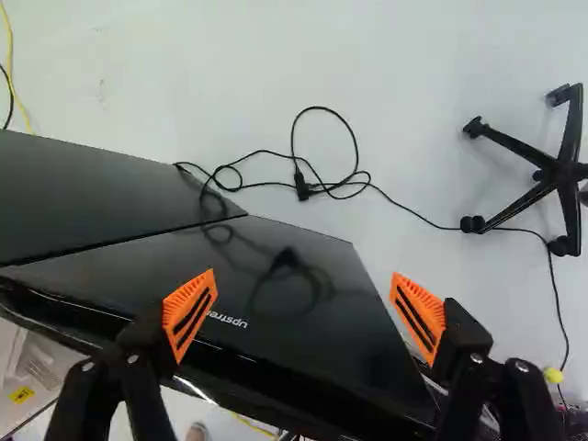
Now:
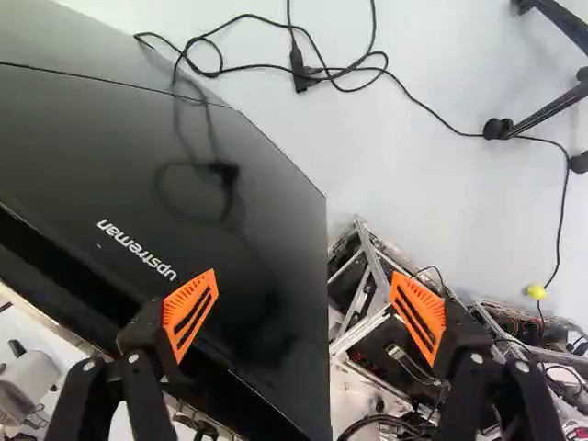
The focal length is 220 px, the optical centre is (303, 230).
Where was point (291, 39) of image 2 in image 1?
[295, 165]
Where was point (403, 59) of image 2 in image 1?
[383, 175]
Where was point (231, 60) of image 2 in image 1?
[248, 179]
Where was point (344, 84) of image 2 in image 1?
[338, 193]
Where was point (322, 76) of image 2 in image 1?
[319, 189]
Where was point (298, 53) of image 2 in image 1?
[300, 174]
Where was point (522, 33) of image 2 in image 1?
[476, 152]
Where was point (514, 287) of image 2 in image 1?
hidden
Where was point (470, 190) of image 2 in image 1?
[462, 275]
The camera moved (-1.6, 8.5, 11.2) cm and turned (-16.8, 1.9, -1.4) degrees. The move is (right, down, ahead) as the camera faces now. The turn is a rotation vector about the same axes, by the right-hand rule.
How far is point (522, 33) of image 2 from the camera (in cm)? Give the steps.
In image 1: (476, 152)
Lens distortion: too large to triangulate
Depth by eye ≈ 65.3 cm
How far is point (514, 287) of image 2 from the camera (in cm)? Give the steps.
In image 1: hidden, so can't triangulate
Depth by eye ≈ 102.0 cm
